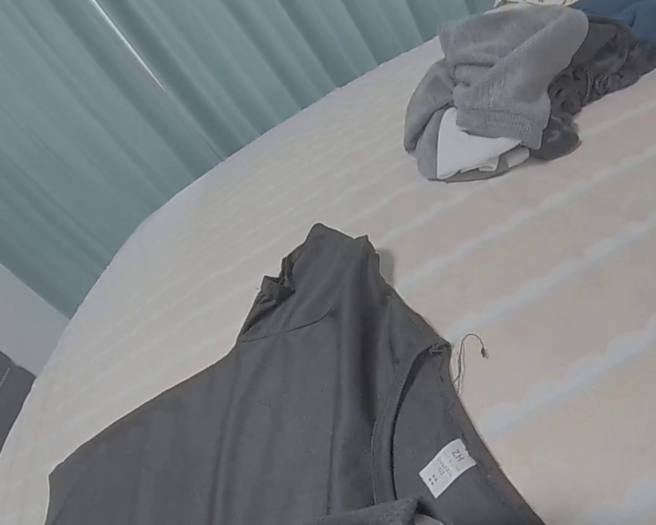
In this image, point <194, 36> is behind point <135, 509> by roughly 3.7 ft.
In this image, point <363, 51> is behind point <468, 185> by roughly 3.4 ft.
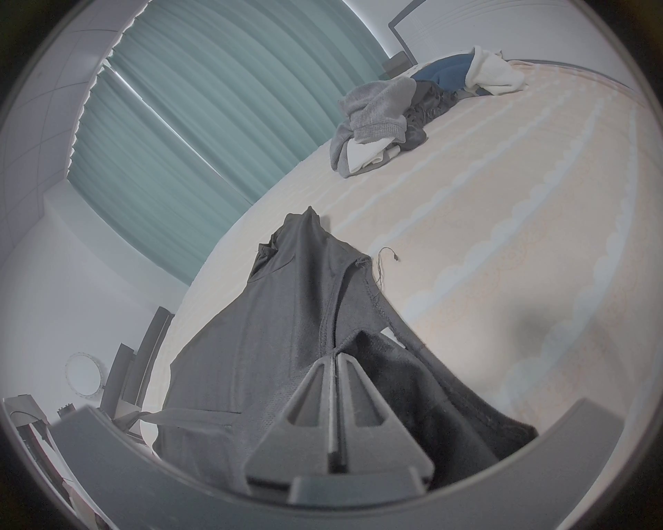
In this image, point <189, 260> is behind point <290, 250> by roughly 5.3 ft.
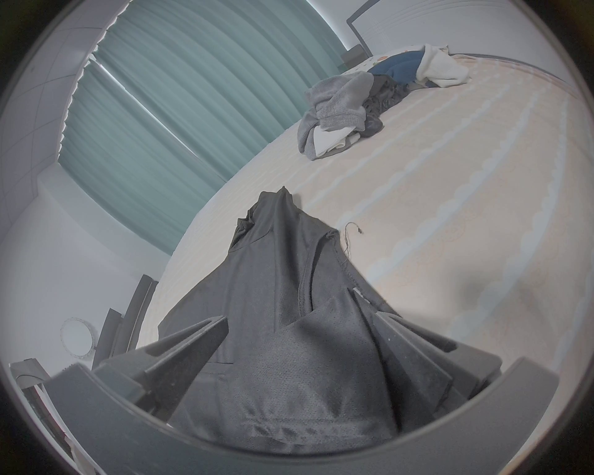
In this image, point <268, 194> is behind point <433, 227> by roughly 0.7 ft.
